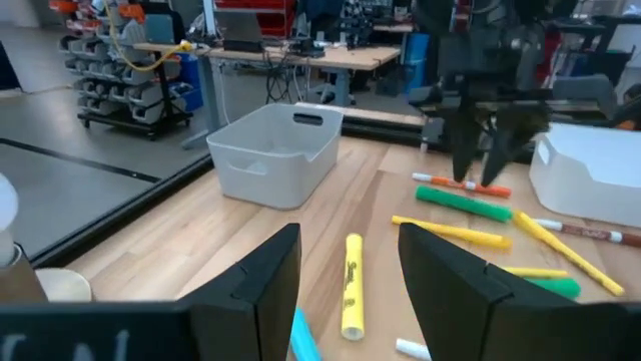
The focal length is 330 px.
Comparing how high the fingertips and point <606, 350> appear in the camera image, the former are higher.
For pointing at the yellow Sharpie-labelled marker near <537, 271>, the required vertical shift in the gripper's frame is down.
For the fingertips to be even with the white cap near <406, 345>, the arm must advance 9.9 centimetres.
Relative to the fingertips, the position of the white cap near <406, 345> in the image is lower.
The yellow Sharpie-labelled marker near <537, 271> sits 30.2 centimetres from the gripper's fingertips.
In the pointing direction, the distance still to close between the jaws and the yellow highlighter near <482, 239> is 22.8 centimetres.
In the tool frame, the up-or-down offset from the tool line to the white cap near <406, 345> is 15.2 centimetres down.
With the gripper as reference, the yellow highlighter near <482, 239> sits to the right.
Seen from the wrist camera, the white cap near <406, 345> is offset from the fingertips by 5.5 centimetres right.
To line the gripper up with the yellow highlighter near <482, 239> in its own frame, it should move 17.0 centimetres right and 13.0 centimetres down.
